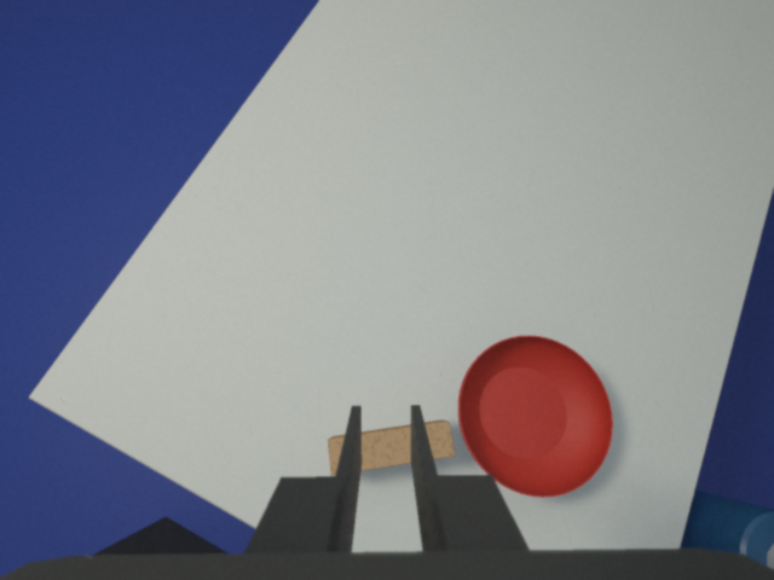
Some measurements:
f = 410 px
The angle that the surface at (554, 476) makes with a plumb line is 44°.
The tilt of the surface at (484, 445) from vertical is 56°.
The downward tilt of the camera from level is 74°.
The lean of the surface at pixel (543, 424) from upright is 90°.
